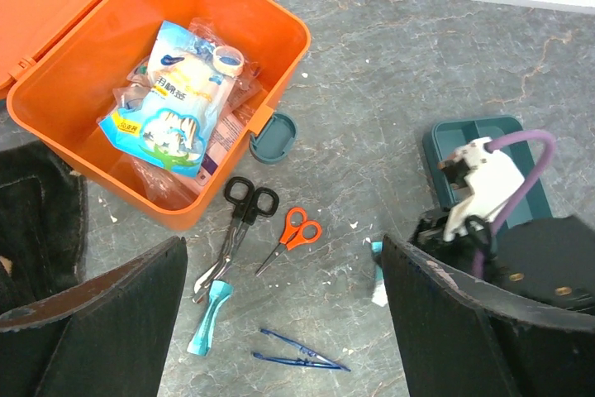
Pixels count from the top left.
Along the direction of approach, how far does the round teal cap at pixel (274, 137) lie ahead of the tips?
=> The round teal cap at pixel (274, 137) lies ahead of the gripper tips, along the gripper axis, by 161 mm.
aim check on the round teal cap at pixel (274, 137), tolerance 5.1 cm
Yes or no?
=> No.
